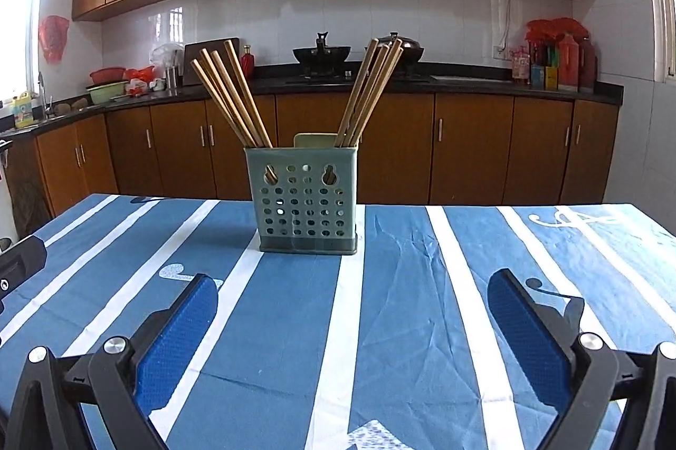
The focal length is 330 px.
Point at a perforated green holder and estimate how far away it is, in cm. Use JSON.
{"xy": [305, 184], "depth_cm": 38.6}
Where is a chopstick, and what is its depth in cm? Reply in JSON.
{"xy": [355, 87], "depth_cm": 31.7}
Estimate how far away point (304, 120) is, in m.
1.548
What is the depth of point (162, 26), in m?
1.922
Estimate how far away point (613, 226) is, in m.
0.454
